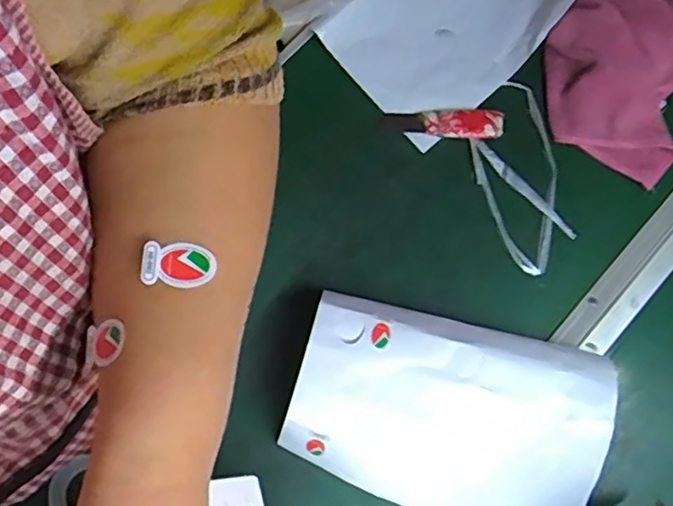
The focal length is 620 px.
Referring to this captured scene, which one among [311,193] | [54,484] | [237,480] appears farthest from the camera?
[311,193]

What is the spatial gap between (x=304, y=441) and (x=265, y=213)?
0.234 meters

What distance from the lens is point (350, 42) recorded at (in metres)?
0.553

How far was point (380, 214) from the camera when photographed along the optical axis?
54.0 centimetres

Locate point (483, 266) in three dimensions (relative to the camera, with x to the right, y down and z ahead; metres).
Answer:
(0.124, 0.011, 0.534)

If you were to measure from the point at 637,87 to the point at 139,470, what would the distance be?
1.674 ft

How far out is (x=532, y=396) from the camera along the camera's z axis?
0.464 meters

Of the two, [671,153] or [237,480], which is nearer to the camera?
[237,480]

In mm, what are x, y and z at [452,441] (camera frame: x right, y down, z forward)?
(86, 141, 472)

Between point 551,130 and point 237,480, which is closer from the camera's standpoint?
point 237,480

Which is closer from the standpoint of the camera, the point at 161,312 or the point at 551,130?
the point at 161,312

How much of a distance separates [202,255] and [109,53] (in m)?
0.090

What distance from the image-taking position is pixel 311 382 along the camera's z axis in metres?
0.455

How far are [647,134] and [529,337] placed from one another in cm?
21.1

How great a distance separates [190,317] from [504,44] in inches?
17.18

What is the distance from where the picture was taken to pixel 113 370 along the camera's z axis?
0.243 metres

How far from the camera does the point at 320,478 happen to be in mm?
488

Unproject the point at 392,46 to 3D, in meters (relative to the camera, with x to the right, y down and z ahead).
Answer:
(0.050, -0.187, 0.563)

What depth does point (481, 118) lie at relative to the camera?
1.794 feet

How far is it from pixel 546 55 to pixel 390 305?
0.270 meters

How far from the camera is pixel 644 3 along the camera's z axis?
539 millimetres

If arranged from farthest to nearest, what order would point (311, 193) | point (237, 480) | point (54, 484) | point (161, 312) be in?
1. point (311, 193)
2. point (54, 484)
3. point (237, 480)
4. point (161, 312)

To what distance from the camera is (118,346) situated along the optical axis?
0.246m
